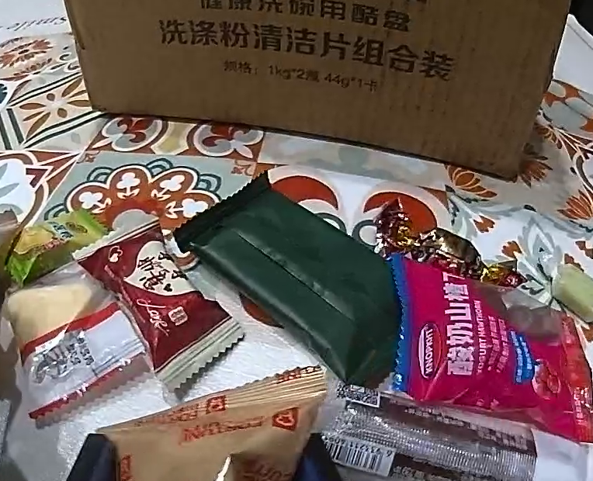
Give the depth of the red packet at [164, 302] relative to the camera. (Unit: millimetres)
143 millimetres
camera distance: the point at [81, 378] less than the dark green packet at [289, 279]? (Y/N)
Y
How far does the camera sit from the pink packet at [491, 348]? (Unit: millimetres)
131 millimetres
From the camera, how far is the cardboard box at [313, 8]? (Unit: millimetres)
188 millimetres
Looking at this photo, would you say the point at [270, 417] is nearer to the camera than the point at [337, 349]? (Y/N)
Y
I want to know how far the point at [351, 325] is from the camera. (Unit: millimetres)
151 millimetres
Does the camera see the point at [251, 208] at a greater distance than the point at [561, 128]? (Y/N)
N
